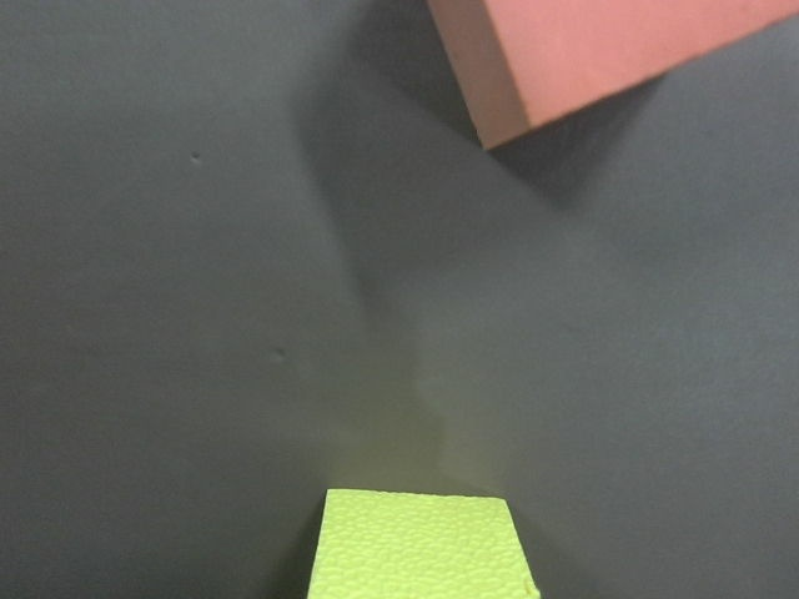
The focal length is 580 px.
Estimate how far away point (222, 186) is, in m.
0.172
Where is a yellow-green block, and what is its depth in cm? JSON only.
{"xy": [390, 545], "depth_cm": 16.4}
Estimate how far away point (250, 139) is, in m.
0.169
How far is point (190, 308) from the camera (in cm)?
18.0
